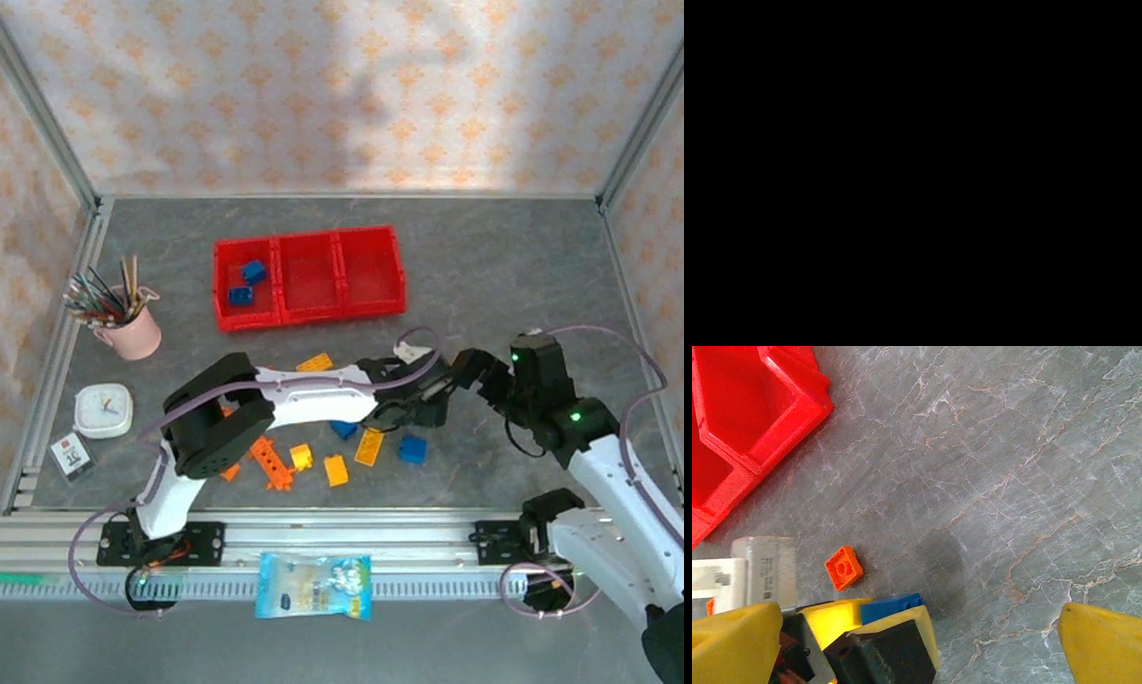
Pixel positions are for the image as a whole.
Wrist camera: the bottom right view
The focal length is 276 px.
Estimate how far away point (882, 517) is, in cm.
25.3
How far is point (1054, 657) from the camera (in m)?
0.173
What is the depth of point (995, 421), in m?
0.204
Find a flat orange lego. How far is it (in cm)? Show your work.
Location: (845, 567)
Endpoints: (835, 552), (852, 583)
Size in pixels = sqrt((852 - 835)**2 + (583 - 552)**2) = 35 px
Real size ~ 3.4 cm
Distance from the camera = focal length * real size / size in pixels = 276 * 3.4 / 35 = 26.8 cm
